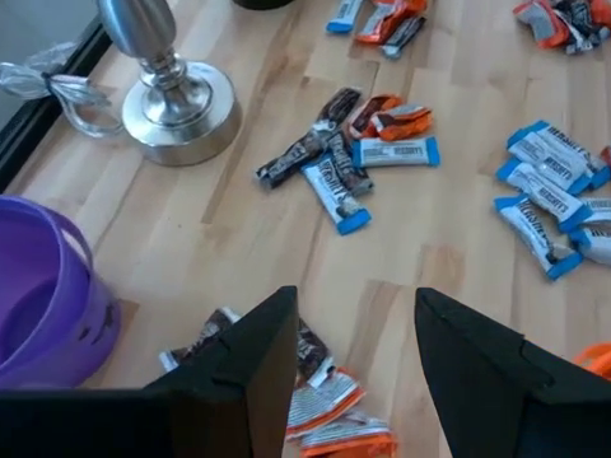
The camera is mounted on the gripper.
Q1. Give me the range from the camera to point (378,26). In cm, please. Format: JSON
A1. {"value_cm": 52.4}

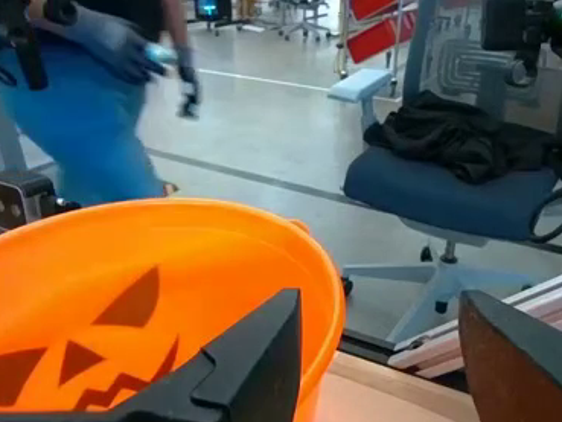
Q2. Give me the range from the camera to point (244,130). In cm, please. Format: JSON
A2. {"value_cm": 359.7}

